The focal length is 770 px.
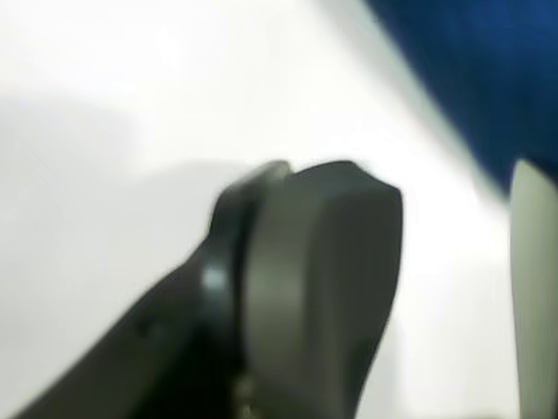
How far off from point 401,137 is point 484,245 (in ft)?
0.09

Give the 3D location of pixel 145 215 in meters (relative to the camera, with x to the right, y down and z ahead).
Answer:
(-0.024, 0.002, 0.157)

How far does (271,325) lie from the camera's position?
3.41 inches

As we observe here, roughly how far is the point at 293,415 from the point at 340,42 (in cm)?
8.4

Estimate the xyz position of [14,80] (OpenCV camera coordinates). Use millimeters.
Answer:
(-46, -23, 157)

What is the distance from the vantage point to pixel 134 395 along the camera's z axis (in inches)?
3.03

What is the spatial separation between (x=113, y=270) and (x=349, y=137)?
2.05 inches

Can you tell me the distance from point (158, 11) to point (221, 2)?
0.01 metres

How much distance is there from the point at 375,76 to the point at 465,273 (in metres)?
0.04

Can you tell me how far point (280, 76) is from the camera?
0.501 ft

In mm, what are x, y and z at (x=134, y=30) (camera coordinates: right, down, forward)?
(-25, -33, 154)

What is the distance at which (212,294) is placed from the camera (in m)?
0.09

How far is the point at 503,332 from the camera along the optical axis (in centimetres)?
15.4

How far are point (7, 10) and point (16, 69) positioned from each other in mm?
10

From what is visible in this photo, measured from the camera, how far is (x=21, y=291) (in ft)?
0.53

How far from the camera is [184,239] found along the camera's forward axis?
0.16m

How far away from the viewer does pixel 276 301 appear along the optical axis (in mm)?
87

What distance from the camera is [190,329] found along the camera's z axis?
3.40 inches
